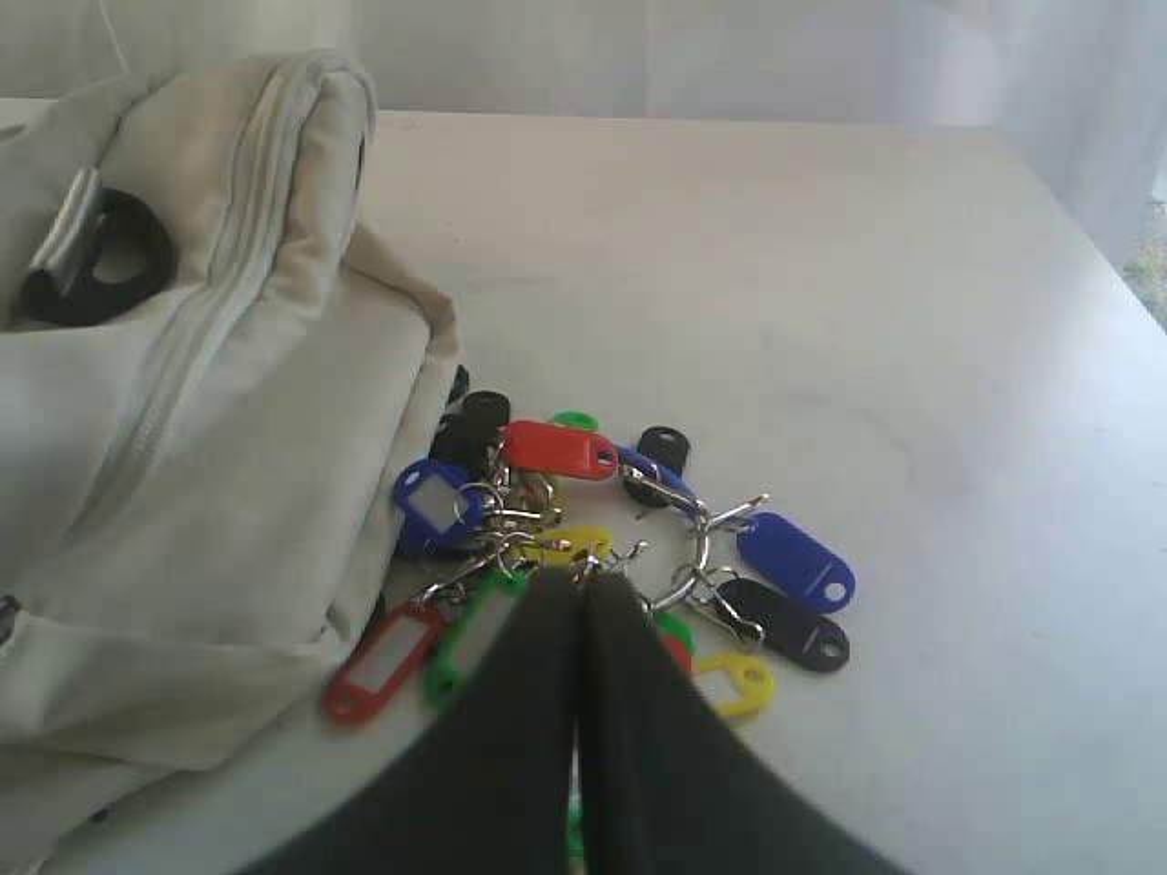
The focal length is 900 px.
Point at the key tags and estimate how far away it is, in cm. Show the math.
Location: (560, 451)
Endpoints: (503, 443), (618, 457)
Size in pixels = sqrt((618 - 503)^2 + (457 - 443)^2) = 116 px
Real size ≈ 4.6 cm
Distance from the camera = focal length * real size / size in pixels = 900 * 4.6 / 116 = 35.7 cm
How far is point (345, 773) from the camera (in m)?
0.270
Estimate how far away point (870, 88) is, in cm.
70.0
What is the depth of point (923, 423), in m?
0.394
